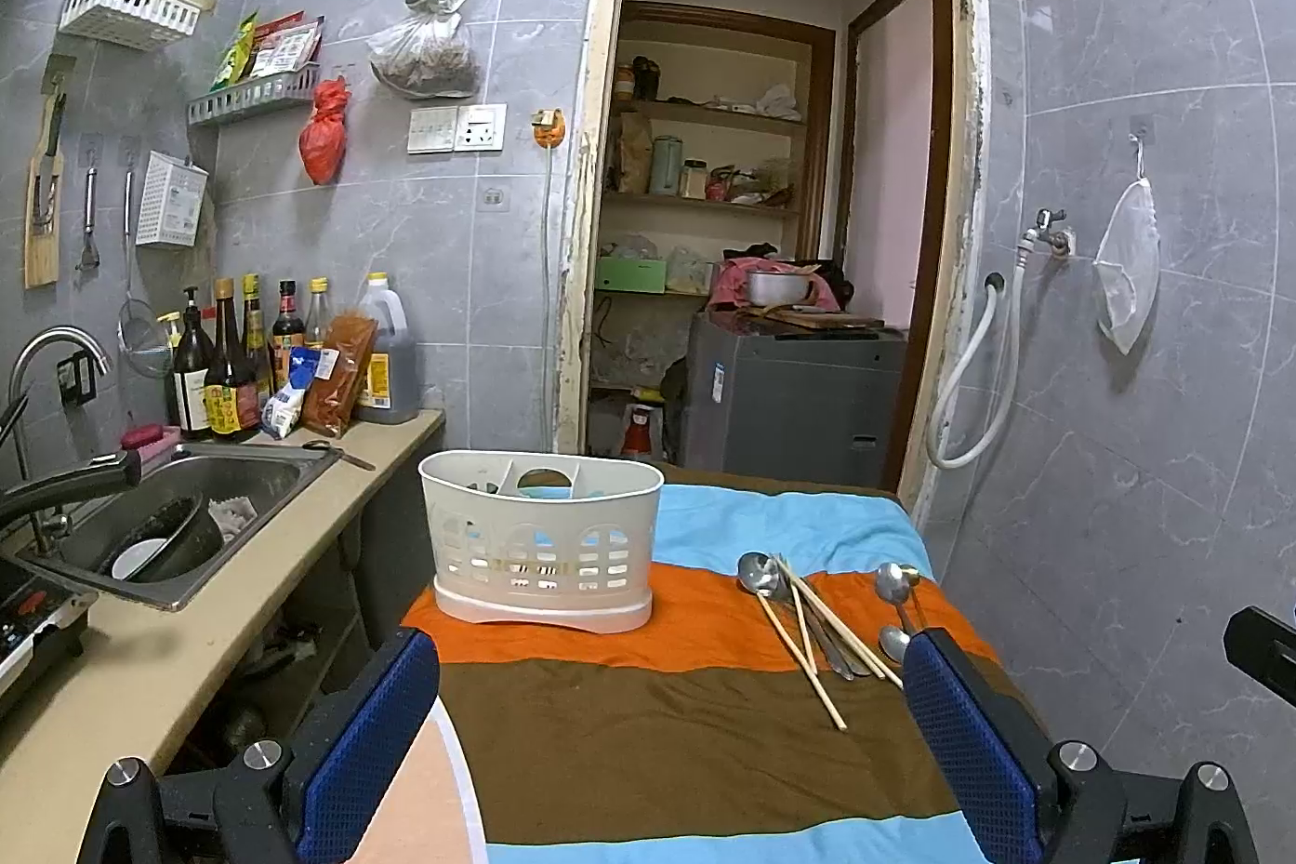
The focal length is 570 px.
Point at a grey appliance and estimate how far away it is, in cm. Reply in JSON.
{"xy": [793, 394], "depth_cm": 140.5}
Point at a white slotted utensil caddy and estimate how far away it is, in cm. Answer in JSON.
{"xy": [542, 548], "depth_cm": 41.5}
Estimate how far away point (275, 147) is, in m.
0.76
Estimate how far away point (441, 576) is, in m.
0.45
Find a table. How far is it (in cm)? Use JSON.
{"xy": [663, 776], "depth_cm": 31.6}
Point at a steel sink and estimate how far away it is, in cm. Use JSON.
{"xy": [262, 477], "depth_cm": 72.1}
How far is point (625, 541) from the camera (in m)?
0.43
